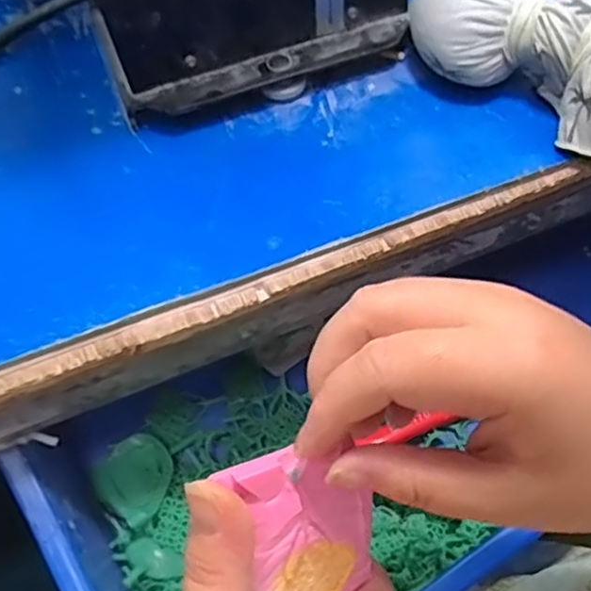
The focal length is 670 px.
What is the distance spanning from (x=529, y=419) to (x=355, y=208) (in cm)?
16.7

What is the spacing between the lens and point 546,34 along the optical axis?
0.312 m

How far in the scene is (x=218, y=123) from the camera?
1.161 ft

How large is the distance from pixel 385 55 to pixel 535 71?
0.078 metres

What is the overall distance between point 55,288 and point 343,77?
0.182 metres

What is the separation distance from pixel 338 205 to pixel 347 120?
55 millimetres

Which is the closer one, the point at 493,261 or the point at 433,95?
the point at 433,95

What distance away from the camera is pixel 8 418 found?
0.305m

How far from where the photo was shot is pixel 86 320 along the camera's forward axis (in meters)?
0.296

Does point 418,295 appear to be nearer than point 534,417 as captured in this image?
No

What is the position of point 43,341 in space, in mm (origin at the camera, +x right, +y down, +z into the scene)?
(-106, 21, 291)

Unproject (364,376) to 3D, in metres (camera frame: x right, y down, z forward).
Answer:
(0.019, 0.022, 0.179)

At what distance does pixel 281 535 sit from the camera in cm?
20.5

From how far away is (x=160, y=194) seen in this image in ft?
1.084

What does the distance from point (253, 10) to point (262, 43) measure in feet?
0.064

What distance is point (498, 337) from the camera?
0.572 ft

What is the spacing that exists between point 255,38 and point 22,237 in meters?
0.148

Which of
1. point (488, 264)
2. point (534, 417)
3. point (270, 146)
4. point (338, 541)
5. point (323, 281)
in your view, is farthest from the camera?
point (488, 264)

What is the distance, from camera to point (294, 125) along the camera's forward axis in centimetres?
34.9

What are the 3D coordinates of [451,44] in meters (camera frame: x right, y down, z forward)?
(0.074, -0.117, 0.325)

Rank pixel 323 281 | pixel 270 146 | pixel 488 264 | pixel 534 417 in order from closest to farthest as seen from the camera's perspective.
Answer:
pixel 534 417 < pixel 323 281 < pixel 270 146 < pixel 488 264

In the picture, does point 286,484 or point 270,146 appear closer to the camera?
point 286,484

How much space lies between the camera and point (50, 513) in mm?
325
